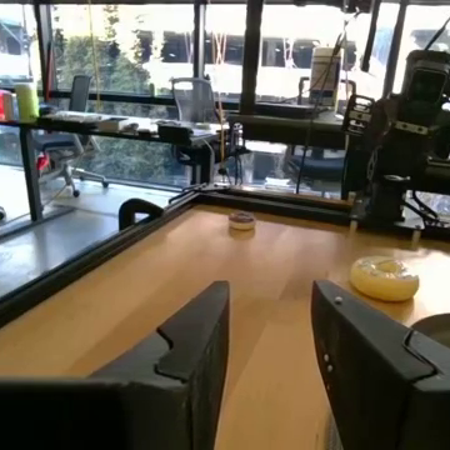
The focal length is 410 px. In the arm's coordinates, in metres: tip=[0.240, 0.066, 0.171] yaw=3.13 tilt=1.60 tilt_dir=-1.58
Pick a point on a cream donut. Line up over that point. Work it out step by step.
Cream donut: at (385, 276)
Where the gripper would land: below the image
Error right in the image ≈ 0.179 m
Error up in the image ≈ 0.348 m
Image right, in the arm's axes = (cos(yaw), sin(yaw)) = (cos(3.13), sin(3.13)) = (-1.000, 0.012)
Image up, in the arm's axes = (-sin(yaw), cos(yaw)) = (-0.012, -1.000)
Move = error right * image right + error up * image up = 0.179 * (-1.000, 0.012) + 0.348 * (-0.012, -1.000) = (-0.183, -0.346) m
Target = tip + move = (0.240, 0.066) + (-0.183, -0.346) = (0.057, -0.280) m
Distance to move = sqrt((-0.183)^2 + (-0.346)^2) = 0.391 m
Lined up before moving (within 0.02 m)? 0.391 >= 0.02, so no
